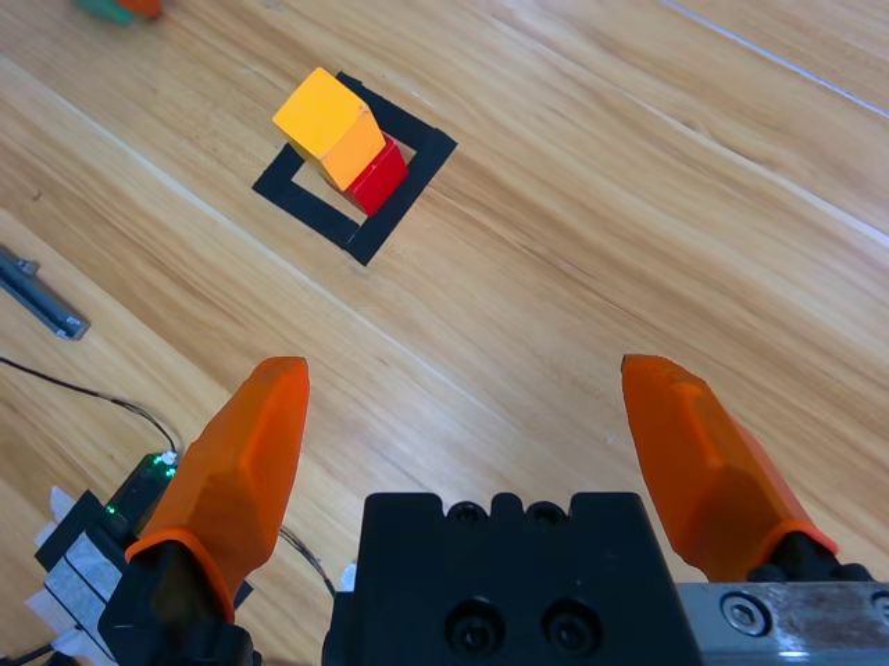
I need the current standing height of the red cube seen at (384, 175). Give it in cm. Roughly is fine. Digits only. 4
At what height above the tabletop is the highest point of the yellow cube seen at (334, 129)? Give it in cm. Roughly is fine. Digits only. 8
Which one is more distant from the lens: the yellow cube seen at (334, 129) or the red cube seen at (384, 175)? red cube
